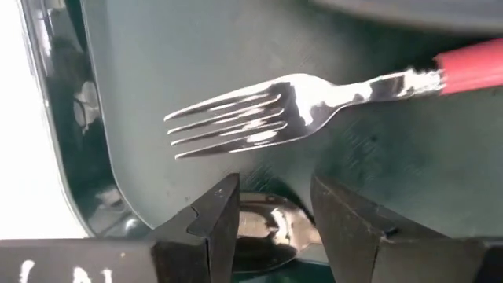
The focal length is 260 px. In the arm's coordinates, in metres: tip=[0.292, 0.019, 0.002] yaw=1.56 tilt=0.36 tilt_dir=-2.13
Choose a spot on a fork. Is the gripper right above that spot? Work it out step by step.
Fork: at (275, 111)
Where the gripper would land: (282, 181)
Offset right in the picture ≈ -0.002 m
Offset up in the picture ≈ 0.033 m
Picture right, in the arm's axes = (cos(yaw), sin(yaw)) = (cos(1.56), sin(1.56)) = (0.011, 1.000)
Picture up, in the arm's axes = (-sin(yaw), cos(yaw)) = (-1.000, 0.011)
Move = offset right · picture right + offset up · picture up = -0.002 · (0.011, 1.000) + 0.033 · (-1.000, 0.011) = (-0.033, -0.002) m
New position = tip + move = (0.292, 0.019) + (-0.033, -0.002) = (0.259, 0.017) m
Distance to move = √((-0.033)² + (-0.002)²) = 0.033 m
Lined up (within 0.02 m)? 0.033 ≥ 0.02, so no
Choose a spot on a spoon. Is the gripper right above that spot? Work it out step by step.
Spoon: at (278, 235)
Where the gripper would land: (282, 181)
Offset right in the picture ≈ 0.001 m
Offset up in the picture ≈ -0.021 m
Picture right, in the arm's axes = (cos(yaw), sin(yaw)) = (cos(1.56), sin(1.56)) = (0.011, 1.000)
Picture up, in the arm's axes = (-sin(yaw), cos(yaw)) = (-1.000, 0.011)
Move = offset right · picture right + offset up · picture up = 0.001 · (0.011, 1.000) + (-0.021) · (-1.000, 0.011) = (0.021, 0.001) m
New position = tip + move = (0.292, 0.019) + (0.021, 0.001) = (0.313, 0.020) m
Distance to move = √(0.021² + 0.001²) = 0.021 m
Lined up (within 0.02 m)? 0.021 ≥ 0.02, so no
